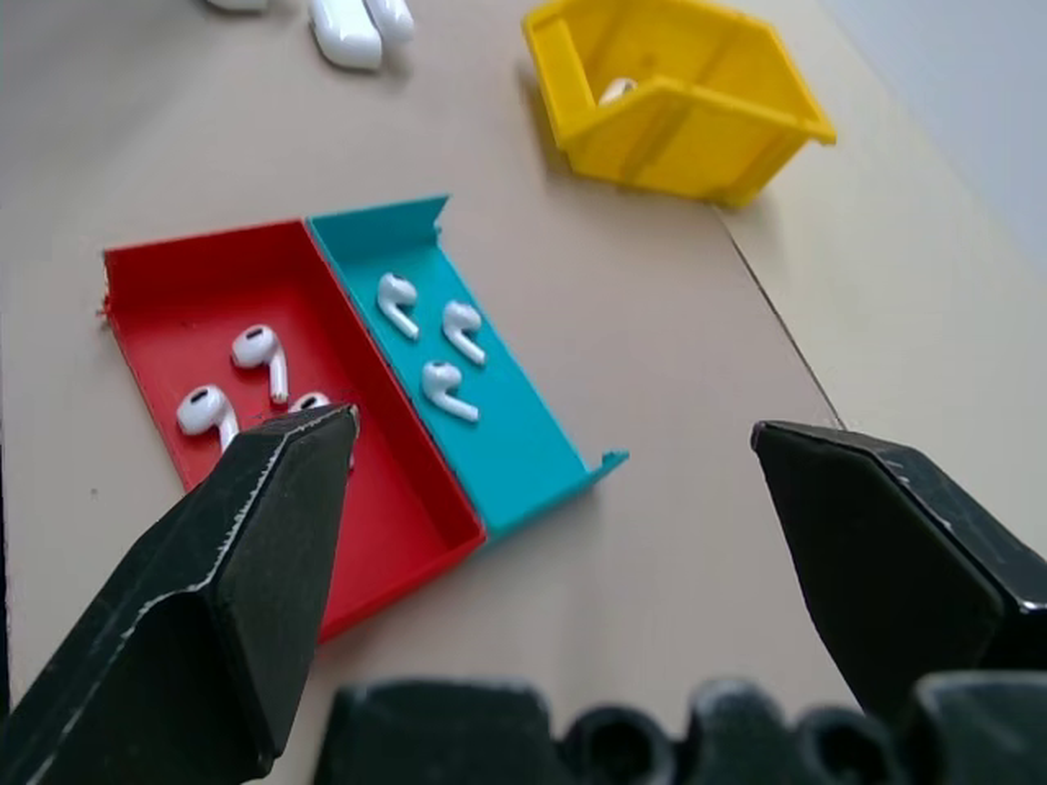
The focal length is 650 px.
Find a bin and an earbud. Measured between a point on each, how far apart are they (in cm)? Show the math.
Bin: at (717, 113), depth ≈ 36.9 cm
Earbud: at (256, 347), depth ≈ 24.0 cm
Gap in the image plane ≈ 25.4 cm
Depth gap = 36.9 − 24.0 = 12.9 cm
Straight-line distance = √(gap in the image plane² + depth gap²) = √(25.4² + 12.9²) = 28.5 cm
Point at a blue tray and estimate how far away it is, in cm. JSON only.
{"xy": [517, 465], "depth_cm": 27.1}
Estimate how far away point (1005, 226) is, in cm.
60.2
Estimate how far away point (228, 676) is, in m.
0.061
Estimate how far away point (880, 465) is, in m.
0.073
